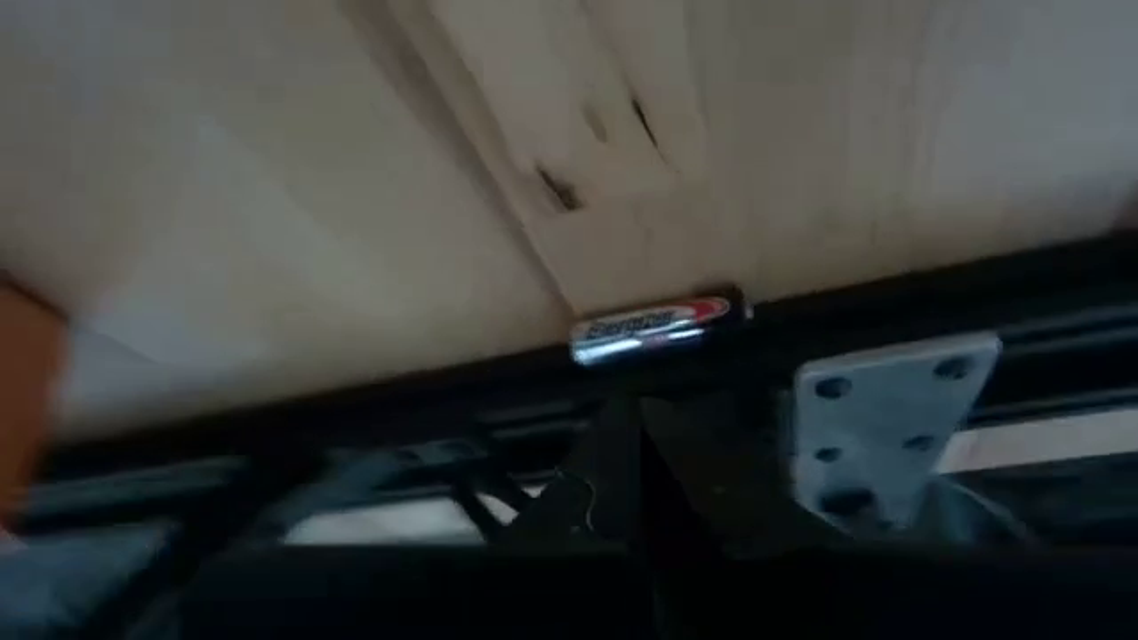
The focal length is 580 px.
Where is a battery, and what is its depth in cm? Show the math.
Position in the image: (617, 336)
Opposite edges: (570, 348), (748, 306)
Span in the image = √((748 − 570)² + (348 − 306)²) = 183 px
Actual span ≈ 5.0 cm
Depth = focal length × actual span / span in the image = 580 × 5.0 / 183 = 15.8 cm
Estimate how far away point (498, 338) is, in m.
0.18
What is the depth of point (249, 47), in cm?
10.2
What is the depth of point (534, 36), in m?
0.10
